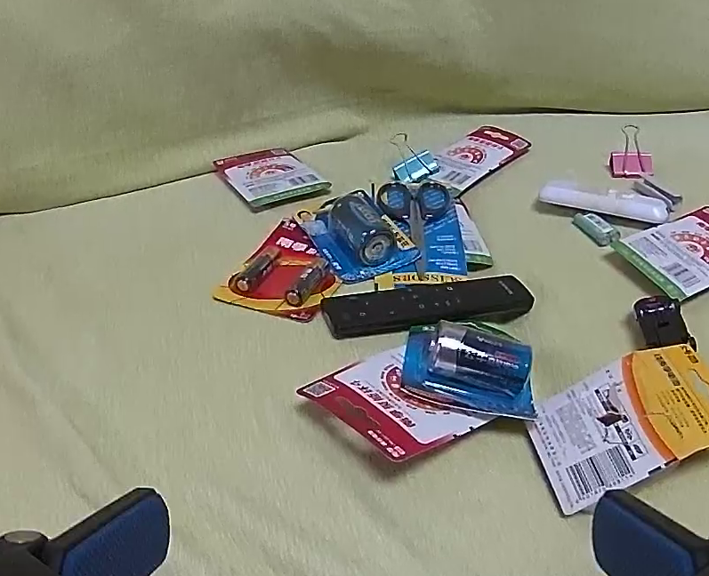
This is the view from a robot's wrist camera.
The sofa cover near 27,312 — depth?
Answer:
Roughly 47.4 centimetres.
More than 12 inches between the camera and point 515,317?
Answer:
Yes.
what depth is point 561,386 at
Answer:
Maybe 39.0 centimetres.
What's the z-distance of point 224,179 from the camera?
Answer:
Roughly 62.1 centimetres from the viewpoint.
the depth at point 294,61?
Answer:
About 62.8 centimetres from the camera.
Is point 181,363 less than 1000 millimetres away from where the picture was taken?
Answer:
Yes.
